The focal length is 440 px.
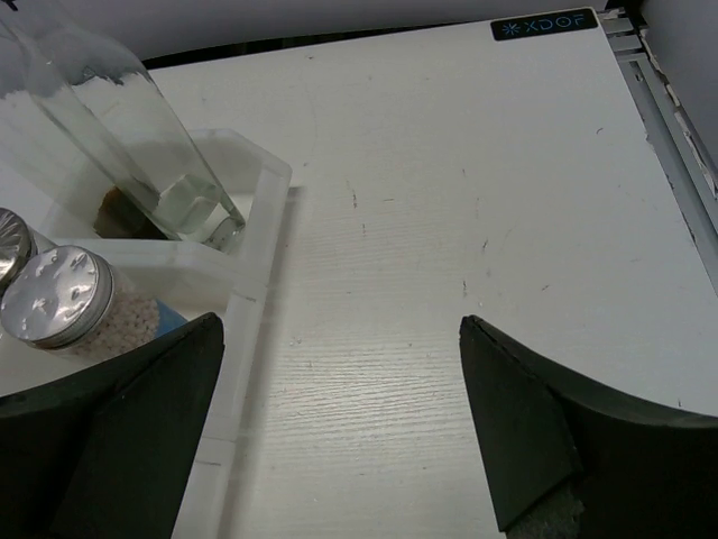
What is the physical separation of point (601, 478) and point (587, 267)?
33.5 cm

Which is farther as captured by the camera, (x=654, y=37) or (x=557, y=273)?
(x=654, y=37)

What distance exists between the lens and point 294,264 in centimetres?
39.7

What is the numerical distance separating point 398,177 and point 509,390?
1.126 feet

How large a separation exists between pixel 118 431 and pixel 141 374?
13 mm

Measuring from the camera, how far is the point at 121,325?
0.25 m

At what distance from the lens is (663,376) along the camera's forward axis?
0.32 metres

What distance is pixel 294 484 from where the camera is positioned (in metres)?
0.32

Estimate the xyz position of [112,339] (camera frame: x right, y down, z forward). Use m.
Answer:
(-0.143, 0.037, 0.252)

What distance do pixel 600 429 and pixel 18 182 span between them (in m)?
0.61

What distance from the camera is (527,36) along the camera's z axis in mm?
481

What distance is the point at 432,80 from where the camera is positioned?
471 millimetres

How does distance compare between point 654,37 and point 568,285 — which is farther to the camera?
point 654,37

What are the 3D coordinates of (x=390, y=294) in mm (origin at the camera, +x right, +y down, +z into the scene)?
(27, 16, 372)

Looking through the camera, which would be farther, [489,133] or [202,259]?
[489,133]

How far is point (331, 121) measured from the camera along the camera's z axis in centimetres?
46.5

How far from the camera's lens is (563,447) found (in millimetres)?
74

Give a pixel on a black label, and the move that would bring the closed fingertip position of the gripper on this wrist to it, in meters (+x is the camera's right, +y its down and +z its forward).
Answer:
[543, 23], offset (0.213, -0.300, 0.338)
